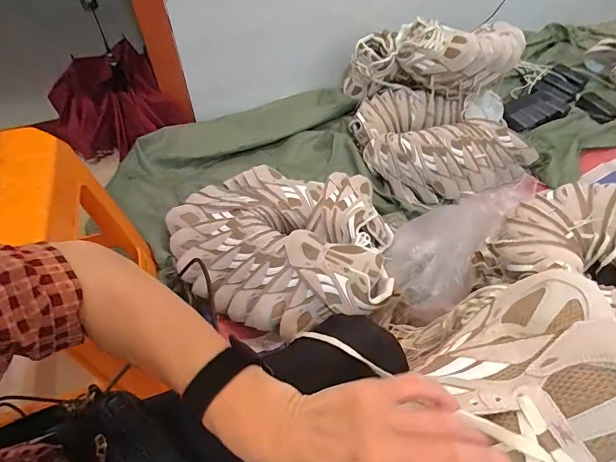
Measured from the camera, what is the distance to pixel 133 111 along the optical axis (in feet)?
4.172

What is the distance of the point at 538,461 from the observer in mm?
237

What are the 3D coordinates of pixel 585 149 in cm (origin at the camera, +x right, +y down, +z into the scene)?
(86.6, -25.5, 124.9)

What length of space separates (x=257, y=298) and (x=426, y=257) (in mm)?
385

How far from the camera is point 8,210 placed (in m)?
0.542

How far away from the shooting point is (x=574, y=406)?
0.786 ft

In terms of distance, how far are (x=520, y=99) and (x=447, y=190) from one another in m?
0.549

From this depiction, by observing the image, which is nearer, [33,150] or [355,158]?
[33,150]

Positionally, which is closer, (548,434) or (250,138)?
(548,434)

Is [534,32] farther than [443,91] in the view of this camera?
Yes

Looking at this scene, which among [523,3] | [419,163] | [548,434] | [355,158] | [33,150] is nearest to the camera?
[548,434]

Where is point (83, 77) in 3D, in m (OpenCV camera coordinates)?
(-0.655, -0.447, 1.169)

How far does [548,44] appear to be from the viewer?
1593 millimetres

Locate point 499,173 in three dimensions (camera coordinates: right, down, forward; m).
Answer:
(0.540, -0.161, 1.130)

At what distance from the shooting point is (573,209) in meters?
0.744

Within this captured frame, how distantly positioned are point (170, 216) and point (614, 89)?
5.047ft

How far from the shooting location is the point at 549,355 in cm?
26.8

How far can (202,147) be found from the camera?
4.026 feet

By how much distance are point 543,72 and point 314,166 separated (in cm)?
95.2

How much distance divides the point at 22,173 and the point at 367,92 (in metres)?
0.998

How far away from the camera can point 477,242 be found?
3.240ft

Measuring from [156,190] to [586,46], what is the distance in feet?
5.458

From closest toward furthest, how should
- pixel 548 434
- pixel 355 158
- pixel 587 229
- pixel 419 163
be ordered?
pixel 548 434 → pixel 587 229 → pixel 419 163 → pixel 355 158
